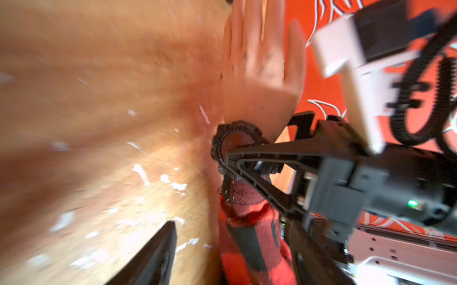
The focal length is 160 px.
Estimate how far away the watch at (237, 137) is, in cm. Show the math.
Actual size ≈ 5.9 cm
Edges: (211, 156), (254, 126)
Size in pixels = √((254 - 211)² + (156 - 126)²) = 52 px
Depth = focal length × actual size / size in pixels = 160 × 5.9 / 52 = 18.2 cm
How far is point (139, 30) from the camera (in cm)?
15.1
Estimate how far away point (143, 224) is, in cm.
14.3
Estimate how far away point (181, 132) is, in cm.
18.4
